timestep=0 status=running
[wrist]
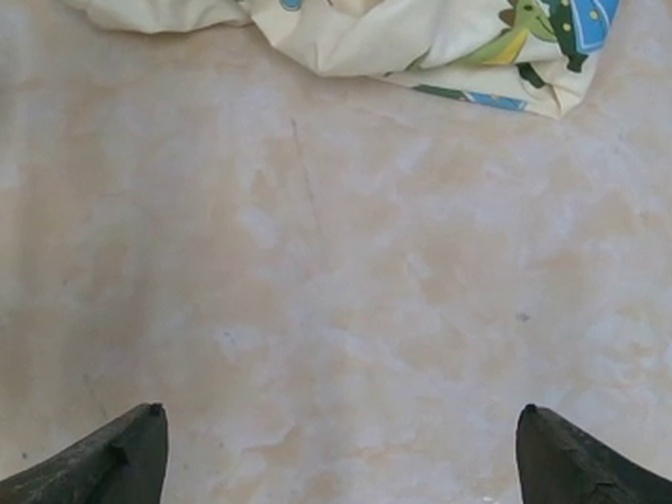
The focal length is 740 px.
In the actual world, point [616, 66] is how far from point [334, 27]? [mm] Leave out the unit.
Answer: 158
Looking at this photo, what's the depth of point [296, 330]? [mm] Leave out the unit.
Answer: 346
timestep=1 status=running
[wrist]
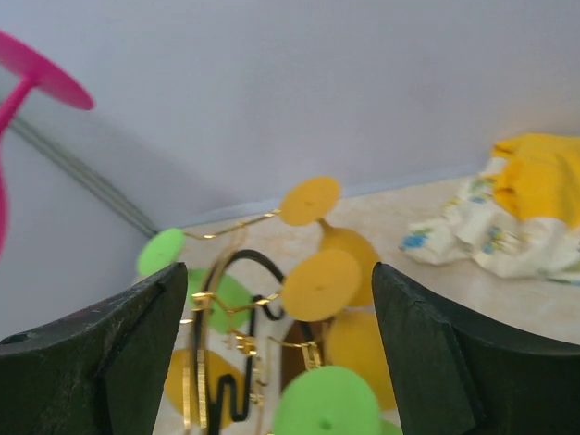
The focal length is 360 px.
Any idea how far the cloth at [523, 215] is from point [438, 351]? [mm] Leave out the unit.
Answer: 452
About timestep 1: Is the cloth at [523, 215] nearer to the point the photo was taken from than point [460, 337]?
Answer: no
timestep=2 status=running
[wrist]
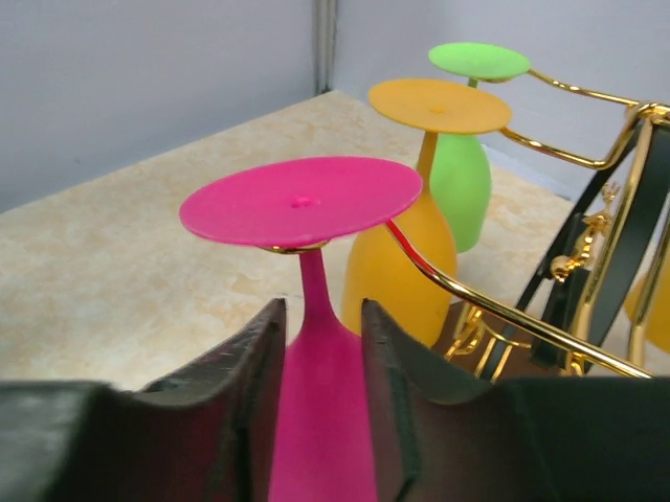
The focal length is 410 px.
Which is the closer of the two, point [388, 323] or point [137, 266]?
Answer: point [388, 323]
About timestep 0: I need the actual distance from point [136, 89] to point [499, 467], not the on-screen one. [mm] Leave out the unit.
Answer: 262
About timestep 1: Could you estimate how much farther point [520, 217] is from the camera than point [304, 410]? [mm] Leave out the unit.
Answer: 216
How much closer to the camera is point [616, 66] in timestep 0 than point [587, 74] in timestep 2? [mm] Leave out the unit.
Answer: 151
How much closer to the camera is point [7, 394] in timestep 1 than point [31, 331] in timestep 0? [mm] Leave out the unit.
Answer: 291
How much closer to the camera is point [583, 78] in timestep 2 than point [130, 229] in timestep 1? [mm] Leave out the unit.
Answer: 478
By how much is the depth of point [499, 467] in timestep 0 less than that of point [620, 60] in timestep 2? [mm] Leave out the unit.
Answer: 197
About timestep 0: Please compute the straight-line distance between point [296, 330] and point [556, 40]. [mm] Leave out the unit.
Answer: 188
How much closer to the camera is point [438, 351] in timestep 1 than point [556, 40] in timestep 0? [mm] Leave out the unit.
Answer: 277
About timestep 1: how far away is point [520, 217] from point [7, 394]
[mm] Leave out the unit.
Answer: 529
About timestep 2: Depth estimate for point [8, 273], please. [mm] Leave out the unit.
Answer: 475
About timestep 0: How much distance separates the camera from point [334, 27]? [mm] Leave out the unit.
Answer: 362
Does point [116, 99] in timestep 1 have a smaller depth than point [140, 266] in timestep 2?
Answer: no
